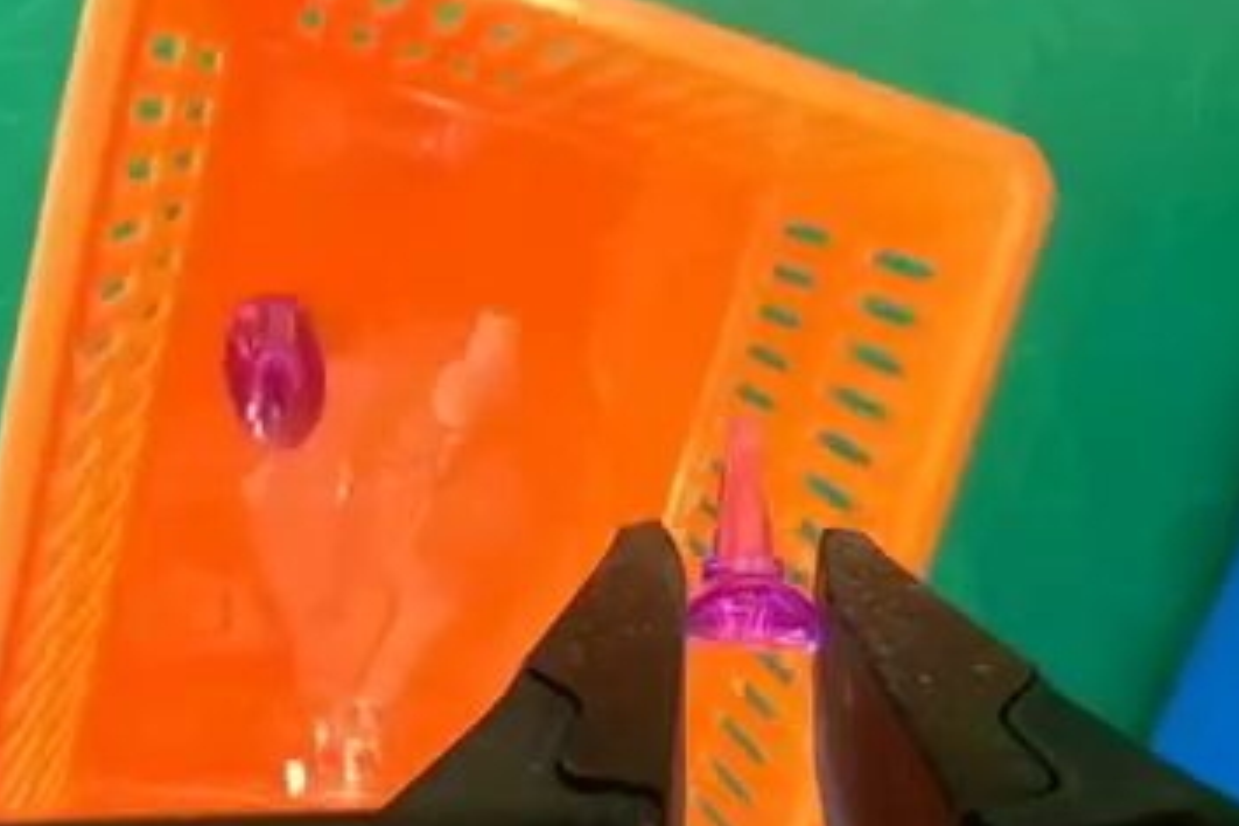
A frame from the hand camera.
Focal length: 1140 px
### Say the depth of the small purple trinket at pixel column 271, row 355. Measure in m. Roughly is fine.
~0.17 m

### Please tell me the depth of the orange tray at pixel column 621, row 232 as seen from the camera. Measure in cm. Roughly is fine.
~19 cm

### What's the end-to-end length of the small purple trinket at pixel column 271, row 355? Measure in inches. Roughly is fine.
~1 in

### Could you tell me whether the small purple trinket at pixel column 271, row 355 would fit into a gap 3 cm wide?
Yes

